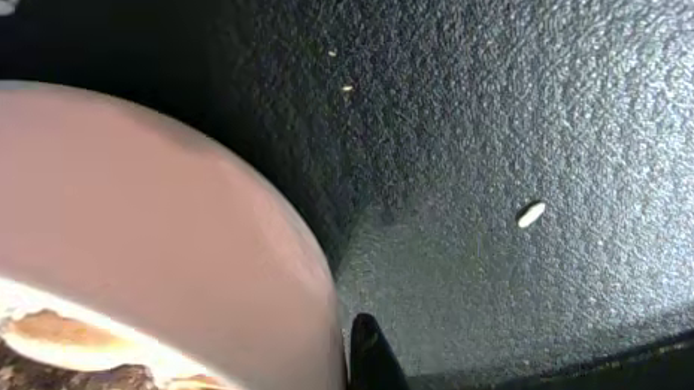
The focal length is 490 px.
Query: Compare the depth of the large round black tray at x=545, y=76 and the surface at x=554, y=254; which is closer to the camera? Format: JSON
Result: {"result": "large round black tray at x=545, y=76"}
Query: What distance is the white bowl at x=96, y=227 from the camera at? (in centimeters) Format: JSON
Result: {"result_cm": 6.0}
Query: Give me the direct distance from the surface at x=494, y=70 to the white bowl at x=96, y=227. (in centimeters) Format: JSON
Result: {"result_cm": 6.0}
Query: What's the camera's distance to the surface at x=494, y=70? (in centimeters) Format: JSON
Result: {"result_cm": 7.3}
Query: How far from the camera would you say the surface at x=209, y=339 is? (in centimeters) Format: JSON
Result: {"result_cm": 6.1}
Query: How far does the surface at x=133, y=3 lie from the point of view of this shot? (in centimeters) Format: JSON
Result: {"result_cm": 7.0}
